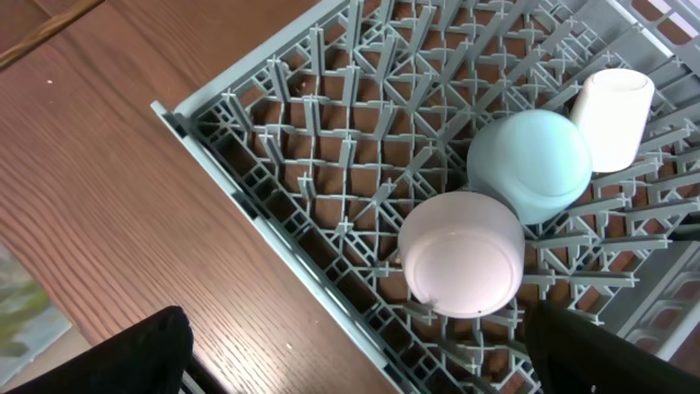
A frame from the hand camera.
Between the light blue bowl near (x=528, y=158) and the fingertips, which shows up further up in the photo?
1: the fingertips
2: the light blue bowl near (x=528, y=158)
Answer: 2
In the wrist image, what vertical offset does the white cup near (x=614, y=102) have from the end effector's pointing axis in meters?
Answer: 0.006 metres up.
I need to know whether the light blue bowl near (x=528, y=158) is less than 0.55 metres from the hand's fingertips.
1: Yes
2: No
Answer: 1
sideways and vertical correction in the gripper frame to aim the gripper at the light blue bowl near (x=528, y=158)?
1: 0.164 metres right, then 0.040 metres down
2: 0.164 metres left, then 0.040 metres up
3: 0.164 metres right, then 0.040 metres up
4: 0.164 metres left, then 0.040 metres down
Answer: 1
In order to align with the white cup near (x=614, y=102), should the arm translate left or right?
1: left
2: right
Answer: 2
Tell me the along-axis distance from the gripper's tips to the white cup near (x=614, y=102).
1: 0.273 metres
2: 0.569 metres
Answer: 1
